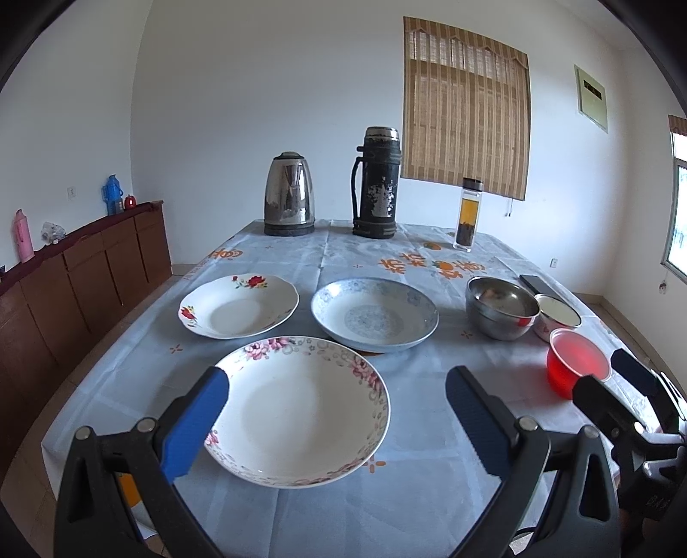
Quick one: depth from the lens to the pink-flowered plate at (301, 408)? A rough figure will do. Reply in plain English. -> In this image, the depth of the pink-flowered plate at (301, 408) is roughly 23 centimetres.
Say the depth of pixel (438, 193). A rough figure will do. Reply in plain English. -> Seen from the camera, pixel (438, 193) lies at a depth of 188 centimetres.
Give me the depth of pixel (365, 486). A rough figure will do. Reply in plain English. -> Measured from the camera, pixel (365, 486) is 17 centimetres away.
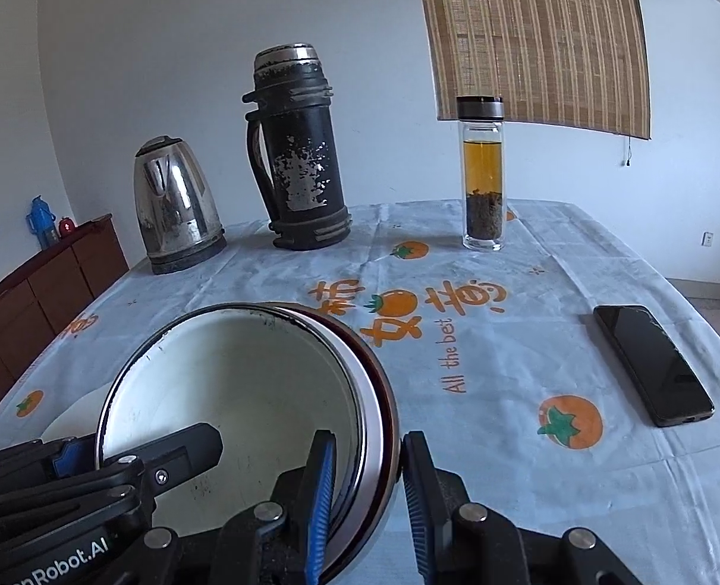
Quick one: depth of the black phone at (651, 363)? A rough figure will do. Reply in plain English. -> In this image, the depth of the black phone at (651, 363) is roughly 25 centimetres.
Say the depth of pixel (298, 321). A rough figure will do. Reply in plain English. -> Seen from the camera, pixel (298, 321) lies at a depth of 14 centimetres.
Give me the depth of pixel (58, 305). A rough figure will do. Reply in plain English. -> Measured from the camera, pixel (58, 305) is 161 centimetres away.
